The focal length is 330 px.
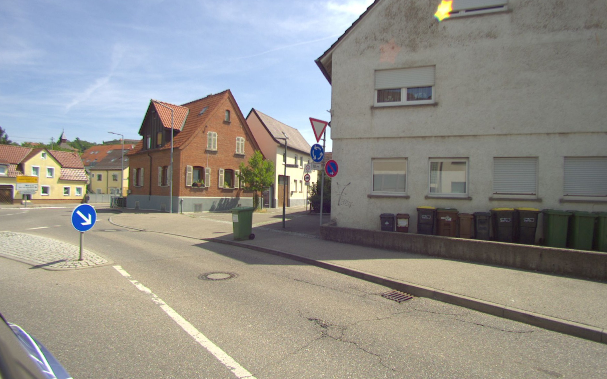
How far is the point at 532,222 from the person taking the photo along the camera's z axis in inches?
376

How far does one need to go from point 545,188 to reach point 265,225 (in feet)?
37.8

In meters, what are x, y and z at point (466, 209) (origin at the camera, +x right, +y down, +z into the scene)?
(5.20, 0.64, 10.60)

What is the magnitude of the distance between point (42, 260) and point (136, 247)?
2868 millimetres

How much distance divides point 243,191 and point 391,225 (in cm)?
1814

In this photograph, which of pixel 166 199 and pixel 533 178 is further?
pixel 166 199

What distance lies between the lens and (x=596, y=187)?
970 cm

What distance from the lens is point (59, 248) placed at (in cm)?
922

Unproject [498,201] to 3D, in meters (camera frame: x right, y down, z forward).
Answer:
(6.04, 0.36, 10.27)

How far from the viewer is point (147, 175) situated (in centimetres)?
2742

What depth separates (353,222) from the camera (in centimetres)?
1162

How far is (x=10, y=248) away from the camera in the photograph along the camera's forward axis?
906 centimetres

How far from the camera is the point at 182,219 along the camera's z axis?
21.8 m

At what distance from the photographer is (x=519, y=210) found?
32.7ft

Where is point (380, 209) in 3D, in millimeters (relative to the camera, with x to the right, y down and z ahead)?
(2642, 676, 11357)

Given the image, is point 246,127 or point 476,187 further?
point 246,127

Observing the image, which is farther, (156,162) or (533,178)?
(156,162)

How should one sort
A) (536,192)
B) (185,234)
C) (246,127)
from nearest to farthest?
1. (536,192)
2. (185,234)
3. (246,127)

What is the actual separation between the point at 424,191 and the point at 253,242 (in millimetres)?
5868

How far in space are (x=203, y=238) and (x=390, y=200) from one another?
707 centimetres

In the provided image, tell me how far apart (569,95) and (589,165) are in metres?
2.08

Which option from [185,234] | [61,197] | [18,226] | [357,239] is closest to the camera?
[357,239]

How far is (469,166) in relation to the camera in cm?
1070
